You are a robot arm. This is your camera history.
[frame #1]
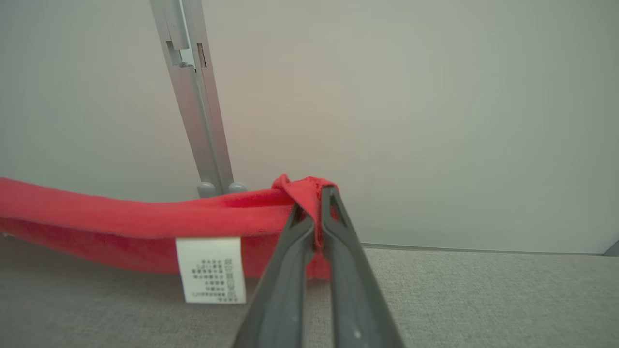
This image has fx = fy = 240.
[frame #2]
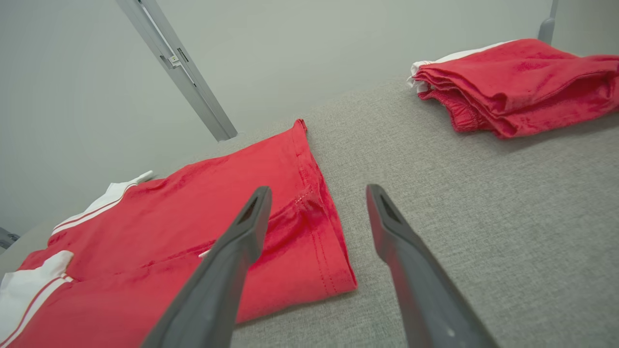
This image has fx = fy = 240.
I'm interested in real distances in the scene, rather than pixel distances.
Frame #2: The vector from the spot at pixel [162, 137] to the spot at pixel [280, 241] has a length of 700 millimeters.
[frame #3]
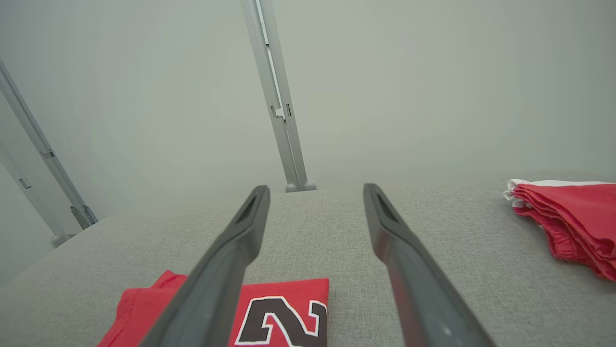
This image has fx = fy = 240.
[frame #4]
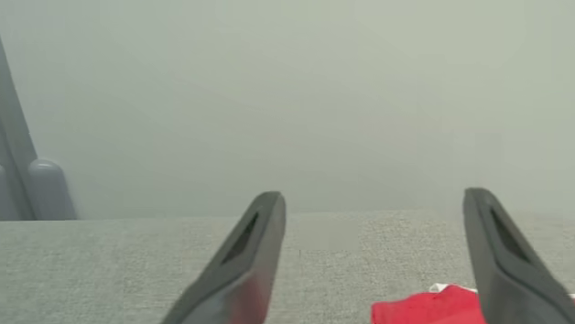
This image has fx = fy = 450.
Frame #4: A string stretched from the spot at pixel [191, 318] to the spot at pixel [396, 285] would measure 241 millimeters.
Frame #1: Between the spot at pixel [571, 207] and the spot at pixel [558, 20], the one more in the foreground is the spot at pixel [558, 20].
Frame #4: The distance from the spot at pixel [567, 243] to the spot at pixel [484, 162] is 330 millimeters.
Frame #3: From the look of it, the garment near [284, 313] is 203 millimeters from the camera.
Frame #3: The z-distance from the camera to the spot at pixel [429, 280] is 63 millimeters.
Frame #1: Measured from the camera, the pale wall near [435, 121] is 405 millimeters away.
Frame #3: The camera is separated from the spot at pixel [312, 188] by 808 millimeters.
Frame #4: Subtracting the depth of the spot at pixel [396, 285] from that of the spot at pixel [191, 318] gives -217 millimeters.
